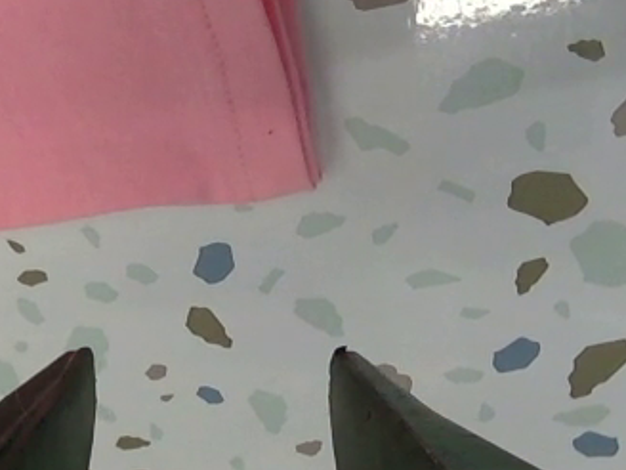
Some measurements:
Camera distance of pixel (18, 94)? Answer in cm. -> 19.9 cm.
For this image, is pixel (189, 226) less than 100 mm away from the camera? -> No.
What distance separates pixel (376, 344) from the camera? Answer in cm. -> About 24.6 cm.
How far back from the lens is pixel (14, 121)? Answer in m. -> I'd estimate 0.202 m.
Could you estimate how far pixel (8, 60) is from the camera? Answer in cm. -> Somewhere near 19.4 cm.
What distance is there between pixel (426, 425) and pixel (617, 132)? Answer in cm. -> 13.0 cm or so.
